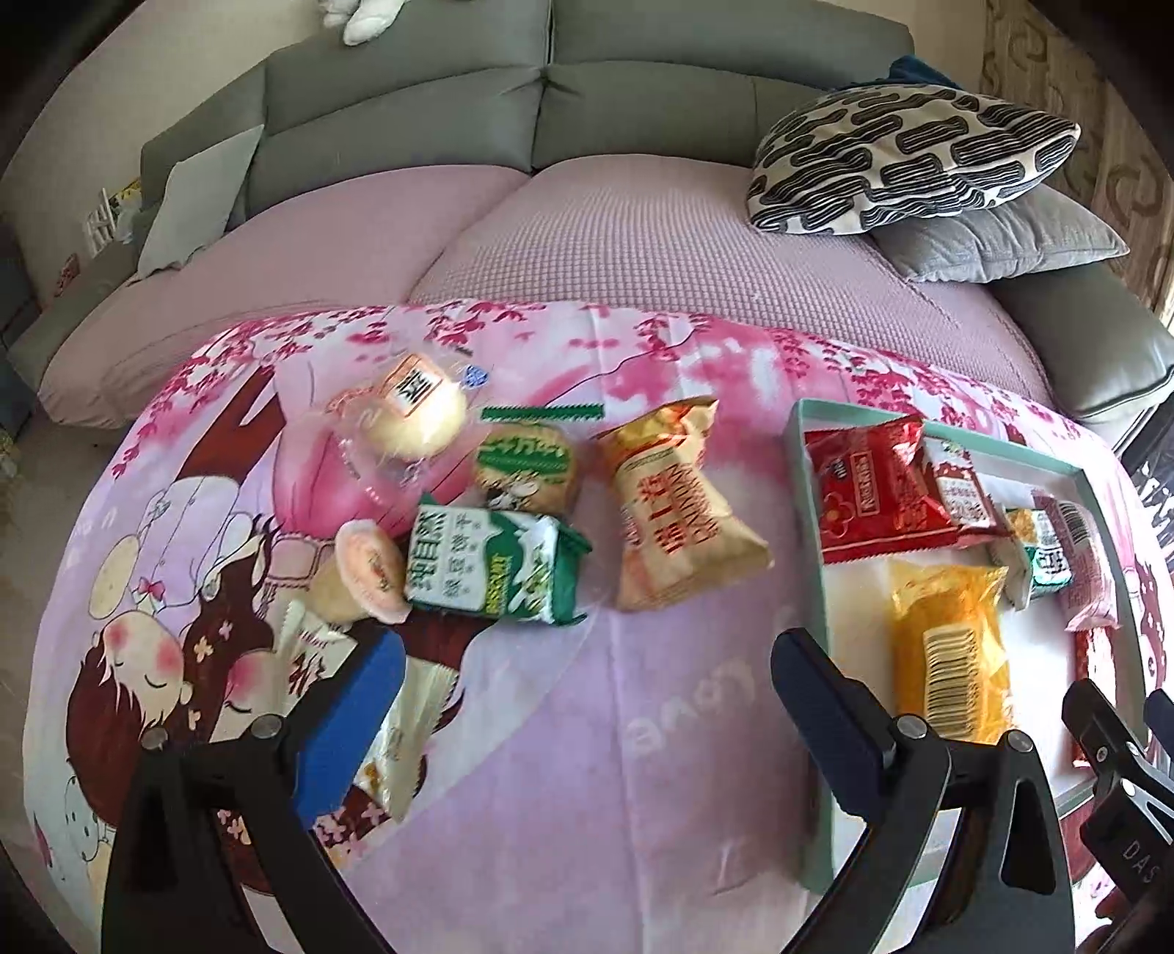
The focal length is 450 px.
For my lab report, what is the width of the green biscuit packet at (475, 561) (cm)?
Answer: around 4.1 cm
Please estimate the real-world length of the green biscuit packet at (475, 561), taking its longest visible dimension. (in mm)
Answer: around 71 mm
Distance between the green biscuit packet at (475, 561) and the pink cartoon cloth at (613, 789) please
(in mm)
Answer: around 102 mm
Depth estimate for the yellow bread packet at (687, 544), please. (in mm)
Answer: around 160 mm
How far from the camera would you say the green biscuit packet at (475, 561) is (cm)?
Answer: around 16.9 cm
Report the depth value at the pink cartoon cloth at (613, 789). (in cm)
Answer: around 14.3 cm
